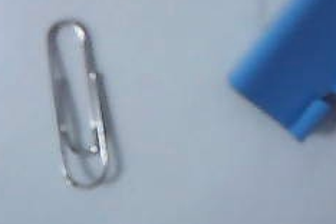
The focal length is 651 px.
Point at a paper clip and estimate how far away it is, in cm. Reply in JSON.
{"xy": [79, 104], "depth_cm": 11.0}
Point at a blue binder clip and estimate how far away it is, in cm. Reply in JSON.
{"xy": [327, 40], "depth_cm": 9.7}
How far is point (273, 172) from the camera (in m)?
0.108
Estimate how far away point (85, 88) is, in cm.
11.0
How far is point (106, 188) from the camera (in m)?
0.112
